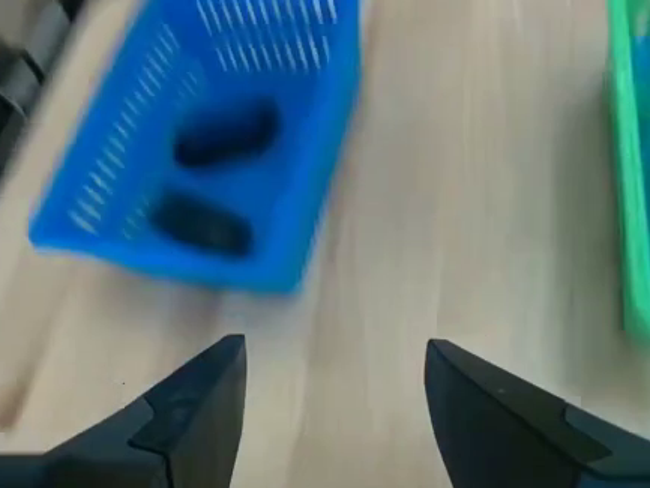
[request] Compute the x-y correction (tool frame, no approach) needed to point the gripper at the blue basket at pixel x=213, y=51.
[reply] Slide 5.5 cm left and 7.4 cm up.
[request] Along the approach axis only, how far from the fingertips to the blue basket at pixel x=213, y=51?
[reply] Roughly 19.5 cm ahead of the tips.
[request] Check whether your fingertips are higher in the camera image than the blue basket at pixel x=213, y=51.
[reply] No.
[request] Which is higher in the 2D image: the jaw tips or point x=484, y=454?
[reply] In the 2D image, the jaw tips appear higher than point x=484, y=454.
